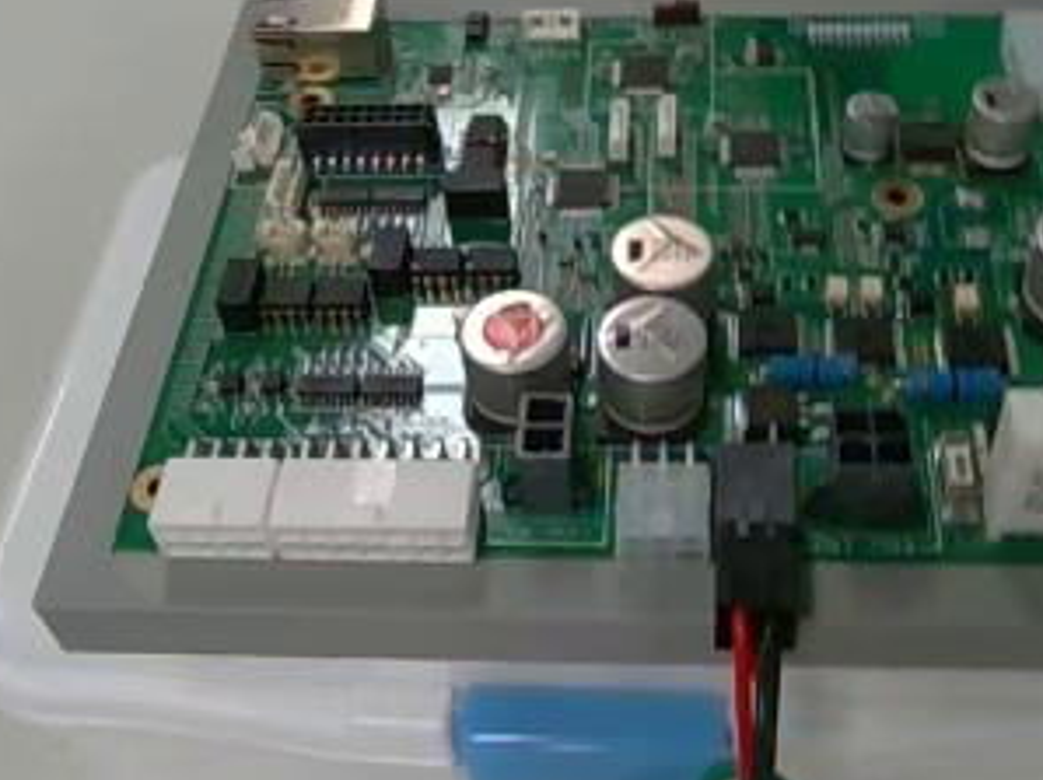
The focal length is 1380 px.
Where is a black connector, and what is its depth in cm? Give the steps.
Pixel: (757, 512)
Edges: (716, 547), (803, 544)
Apparent size = √((803 - 716)² + (547 - 544)²) = 87 px
Physical size ≈ 1.3 cm
Distance from the camera = focal length × physical size / apparent size = 1380 × 1.3 / 87 = 20.6 cm
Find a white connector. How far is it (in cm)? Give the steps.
Pixel: (313, 512)
Edges: (271, 510), (477, 510)
Apparent size = 477 - 271 = 206 px
Physical size ≈ 3.2 cm
Distance from the camera = focal length × physical size / apparent size = 1380 × 3.2 / 206 = 21.4 cm
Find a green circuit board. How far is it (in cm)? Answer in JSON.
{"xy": [740, 131], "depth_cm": 27.2}
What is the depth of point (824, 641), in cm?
20.9
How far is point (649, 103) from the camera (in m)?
0.281
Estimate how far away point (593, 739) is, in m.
0.250
